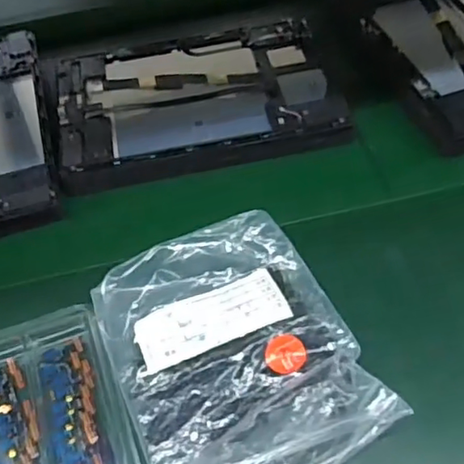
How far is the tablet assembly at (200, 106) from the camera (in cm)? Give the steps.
Opposite edges: (54, 131), (334, 78)
True span: about 24.9 cm
Span in pixels = sqrt((334 - 54)^2 + (131 - 78)^2) = 285 px
Focal length: about 580 px
Depth = focal length * true span / span in pixels = 580 * 24.9 / 285 = 50.7 cm
